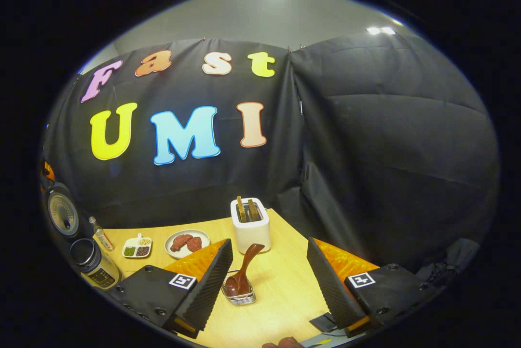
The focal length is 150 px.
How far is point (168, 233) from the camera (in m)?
0.584
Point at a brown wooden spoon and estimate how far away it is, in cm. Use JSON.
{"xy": [245, 267], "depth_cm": 31.4}
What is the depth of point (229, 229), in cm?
66.4
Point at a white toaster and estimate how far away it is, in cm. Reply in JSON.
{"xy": [250, 226], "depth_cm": 47.4}
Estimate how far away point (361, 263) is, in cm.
8.1
